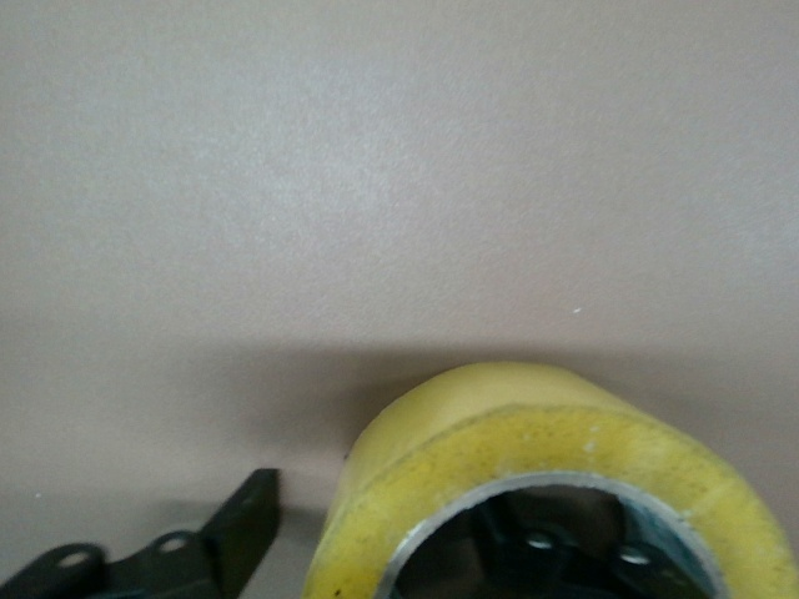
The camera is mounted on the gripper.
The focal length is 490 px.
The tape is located 8.0 cm from the end effector's fingertips.
